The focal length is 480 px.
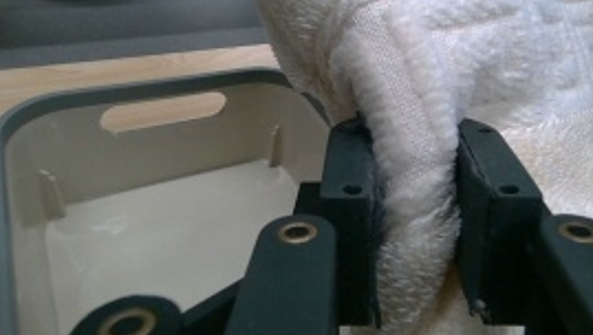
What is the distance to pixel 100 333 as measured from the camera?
0.060 m

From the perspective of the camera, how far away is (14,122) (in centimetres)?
29.1

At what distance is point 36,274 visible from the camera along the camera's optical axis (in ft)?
0.912

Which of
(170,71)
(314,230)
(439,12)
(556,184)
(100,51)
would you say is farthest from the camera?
(100,51)

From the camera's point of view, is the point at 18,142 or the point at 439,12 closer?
the point at 439,12

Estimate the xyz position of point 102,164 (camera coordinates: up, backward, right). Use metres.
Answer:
(0.003, -0.346, -0.130)

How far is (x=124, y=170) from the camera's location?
35.7cm

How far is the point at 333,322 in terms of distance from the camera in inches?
2.36

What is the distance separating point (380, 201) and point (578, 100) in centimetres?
7.9

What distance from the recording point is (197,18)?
1.753 metres

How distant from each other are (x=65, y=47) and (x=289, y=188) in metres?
1.382

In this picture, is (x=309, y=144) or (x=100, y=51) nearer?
(x=309, y=144)

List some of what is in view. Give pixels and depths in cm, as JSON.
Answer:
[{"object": "towel", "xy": [466, 73], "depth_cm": 9.6}, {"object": "tub", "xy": [14, 197], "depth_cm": 26.4}]

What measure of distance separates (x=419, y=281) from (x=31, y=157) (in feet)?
0.936

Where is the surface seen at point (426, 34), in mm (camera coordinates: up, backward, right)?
(27, -91, 26)

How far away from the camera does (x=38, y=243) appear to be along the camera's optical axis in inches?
12.30

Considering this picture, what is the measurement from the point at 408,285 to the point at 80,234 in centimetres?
29.5

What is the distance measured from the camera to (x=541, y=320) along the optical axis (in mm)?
72
